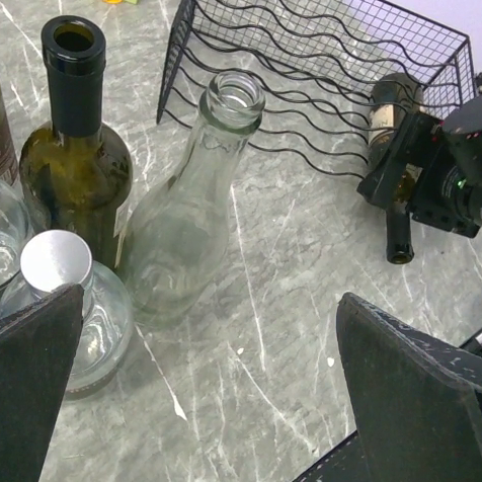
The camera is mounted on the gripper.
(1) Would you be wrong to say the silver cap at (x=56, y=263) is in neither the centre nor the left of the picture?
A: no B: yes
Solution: B: yes
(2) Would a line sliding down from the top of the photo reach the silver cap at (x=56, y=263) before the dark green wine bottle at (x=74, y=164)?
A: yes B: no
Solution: B: no
